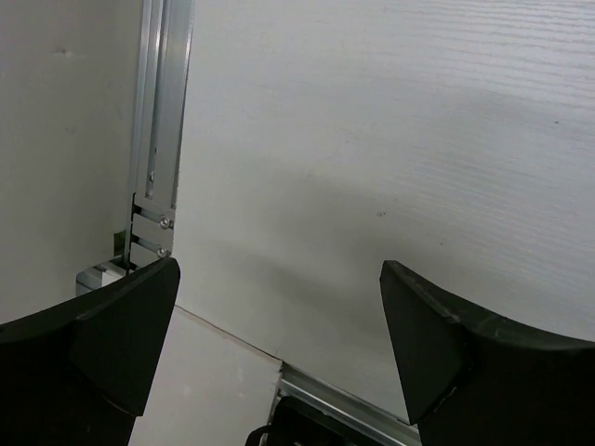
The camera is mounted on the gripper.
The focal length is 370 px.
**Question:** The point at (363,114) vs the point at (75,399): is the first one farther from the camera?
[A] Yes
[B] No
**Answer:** [A]

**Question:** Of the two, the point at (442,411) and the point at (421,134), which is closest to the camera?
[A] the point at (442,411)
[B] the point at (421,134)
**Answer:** [A]

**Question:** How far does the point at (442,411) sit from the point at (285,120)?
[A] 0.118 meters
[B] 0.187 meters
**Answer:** [B]

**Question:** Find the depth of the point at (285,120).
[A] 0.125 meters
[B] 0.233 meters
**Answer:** [B]

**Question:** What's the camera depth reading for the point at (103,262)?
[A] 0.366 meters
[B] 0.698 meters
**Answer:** [A]

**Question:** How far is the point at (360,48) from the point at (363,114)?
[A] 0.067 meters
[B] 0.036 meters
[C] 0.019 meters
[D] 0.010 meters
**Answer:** [B]

